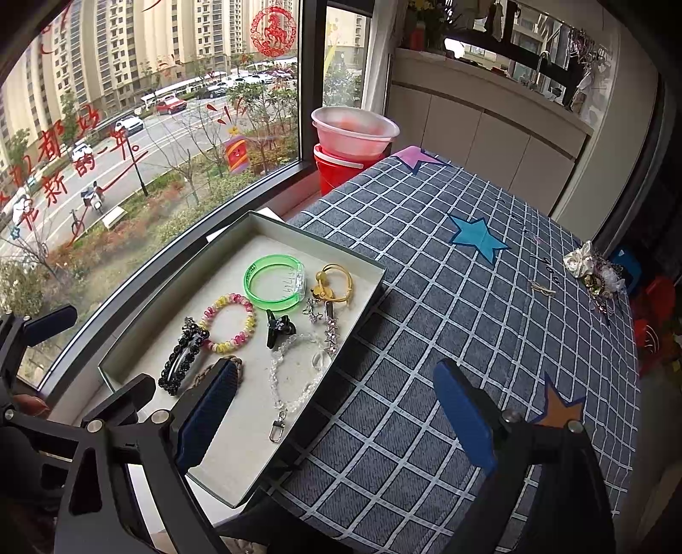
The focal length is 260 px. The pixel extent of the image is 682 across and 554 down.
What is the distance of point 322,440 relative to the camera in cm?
21.0

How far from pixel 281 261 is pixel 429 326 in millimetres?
195

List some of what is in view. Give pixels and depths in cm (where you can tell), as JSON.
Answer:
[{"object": "clear bead chain", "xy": [293, 375]}, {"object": "shallow grey tray", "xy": [367, 307], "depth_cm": 26.9}, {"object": "blue checked tablecloth", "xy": [447, 320], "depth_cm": 29.4}, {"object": "green bangle", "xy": [275, 287]}, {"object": "black beaded hair clip", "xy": [183, 361], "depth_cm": 22.4}]

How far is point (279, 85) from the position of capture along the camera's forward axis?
33.62 inches

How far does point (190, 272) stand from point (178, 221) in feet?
2.405

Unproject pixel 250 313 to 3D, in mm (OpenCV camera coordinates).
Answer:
(-90, 24, 273)

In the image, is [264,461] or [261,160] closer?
[264,461]

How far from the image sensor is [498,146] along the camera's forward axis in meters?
1.026

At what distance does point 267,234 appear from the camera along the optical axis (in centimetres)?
35.6

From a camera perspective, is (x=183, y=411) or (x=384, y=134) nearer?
(x=183, y=411)

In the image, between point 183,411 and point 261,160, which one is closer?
point 183,411

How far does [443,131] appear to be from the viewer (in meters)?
1.163

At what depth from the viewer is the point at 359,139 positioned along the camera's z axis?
3.004 ft

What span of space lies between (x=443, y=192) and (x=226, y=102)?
2.705 feet

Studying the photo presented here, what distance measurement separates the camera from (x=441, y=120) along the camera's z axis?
1.122 meters

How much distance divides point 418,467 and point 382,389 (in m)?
0.087

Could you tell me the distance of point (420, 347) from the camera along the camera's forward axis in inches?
10.68

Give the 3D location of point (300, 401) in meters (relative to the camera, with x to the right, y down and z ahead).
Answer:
(-0.031, 0.102, 0.226)
